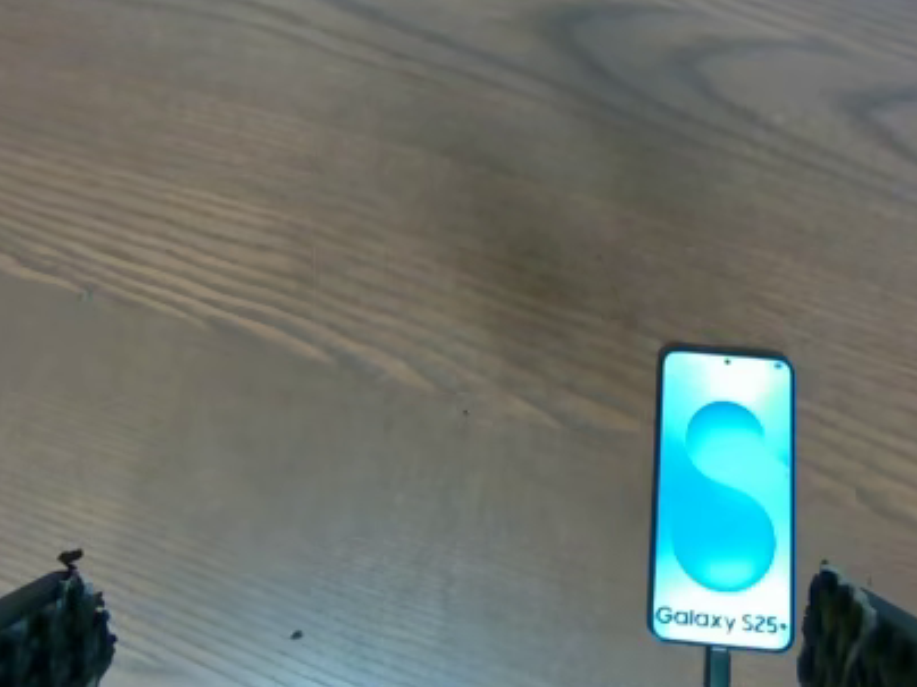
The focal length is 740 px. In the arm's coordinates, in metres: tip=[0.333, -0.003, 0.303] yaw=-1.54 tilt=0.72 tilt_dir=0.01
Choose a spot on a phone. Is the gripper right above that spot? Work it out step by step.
Phone: pixel (720, 565)
Going straight down, the gripper lands at: (448, 576)
Gap right in the image ≈ 0.144 m
Gap up in the image ≈ 0.008 m
Image right, in the arm's axes = (cos(yaw), sin(yaw)) = (cos(-1.54), sin(-1.54)) = (0.031, -1.000)
Image up, in the arm's axes = (-sin(yaw), cos(yaw)) = (1.000, 0.031)
Move = gap right · image right + gap up · image up = 0.144 · (0.031, -1.000) + 0.008 · (1.000, 0.031) = (0.012, -0.144) m
Target = tip + move = (0.333, -0.003) + (0.012, -0.144) = (0.345, -0.147) m
Distance to move = √(0.012² + (-0.144)²) = 0.144 m
Lined up (within 0.02 m)? 0.144 ≥ 0.02, so no
